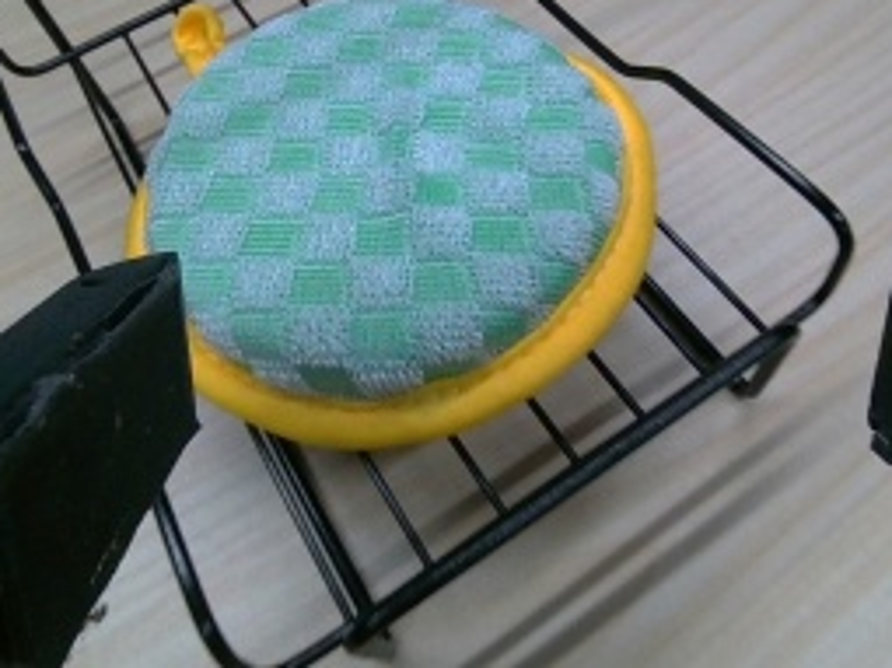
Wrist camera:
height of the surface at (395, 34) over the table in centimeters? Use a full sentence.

The surface at (395, 34) is 6.5 cm above the table.

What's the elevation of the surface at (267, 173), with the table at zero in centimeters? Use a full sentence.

The surface at (267, 173) is 6.4 cm above the table.

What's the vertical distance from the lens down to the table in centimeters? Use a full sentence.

The lens's height over the table is 18.9 cm.

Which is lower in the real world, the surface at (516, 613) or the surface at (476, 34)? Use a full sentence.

Of the surface at (516, 613) and the surface at (476, 34), the surface at (516, 613) is lower.

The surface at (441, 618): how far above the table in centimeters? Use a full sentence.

The surface at (441, 618) is 0.0 cm above the table.

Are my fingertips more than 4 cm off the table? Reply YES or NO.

YES

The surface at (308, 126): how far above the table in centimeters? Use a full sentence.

The surface at (308, 126) is 6.5 cm above the table.

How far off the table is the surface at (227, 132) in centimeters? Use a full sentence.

Relative to the table, the height of the surface at (227, 132) is 6.4 cm.

